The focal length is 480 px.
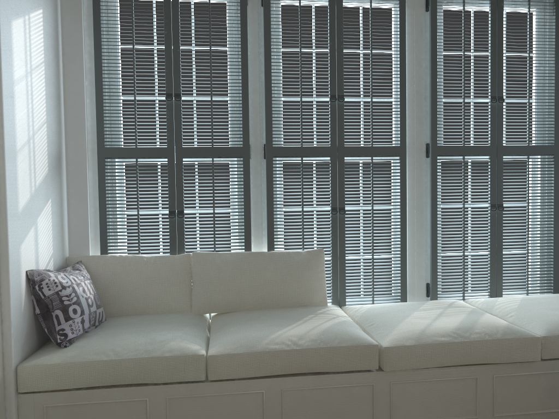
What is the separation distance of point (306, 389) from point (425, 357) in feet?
1.84

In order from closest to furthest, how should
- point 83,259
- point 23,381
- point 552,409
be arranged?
point 23,381
point 552,409
point 83,259

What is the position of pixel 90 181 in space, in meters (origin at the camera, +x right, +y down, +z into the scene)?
(-1.09, -0.16, 2.79)

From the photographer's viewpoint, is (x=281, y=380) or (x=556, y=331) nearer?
(x=281, y=380)

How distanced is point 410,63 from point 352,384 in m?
1.95

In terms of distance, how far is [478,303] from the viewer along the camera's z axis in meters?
2.93

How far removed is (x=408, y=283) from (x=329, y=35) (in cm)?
160

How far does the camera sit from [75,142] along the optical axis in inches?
108

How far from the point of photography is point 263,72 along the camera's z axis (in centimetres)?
289

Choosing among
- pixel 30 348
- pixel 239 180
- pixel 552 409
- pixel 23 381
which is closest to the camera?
pixel 23 381

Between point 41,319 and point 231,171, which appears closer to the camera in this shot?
point 41,319

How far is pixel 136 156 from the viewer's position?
276 cm

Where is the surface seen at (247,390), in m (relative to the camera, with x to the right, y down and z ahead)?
(-0.14, 0.80, 2.14)

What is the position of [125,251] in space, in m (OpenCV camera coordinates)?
(-0.92, 0.25, 2.87)

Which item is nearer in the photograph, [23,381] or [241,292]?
[23,381]

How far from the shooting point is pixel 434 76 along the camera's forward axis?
2.96m

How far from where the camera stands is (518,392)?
2301mm

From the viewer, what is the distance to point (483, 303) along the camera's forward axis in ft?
9.53

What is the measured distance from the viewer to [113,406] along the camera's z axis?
2069 mm

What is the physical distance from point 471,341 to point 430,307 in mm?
470

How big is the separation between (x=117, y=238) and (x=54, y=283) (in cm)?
58

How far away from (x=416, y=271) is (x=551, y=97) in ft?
4.69

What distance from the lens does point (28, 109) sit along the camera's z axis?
7.21 ft
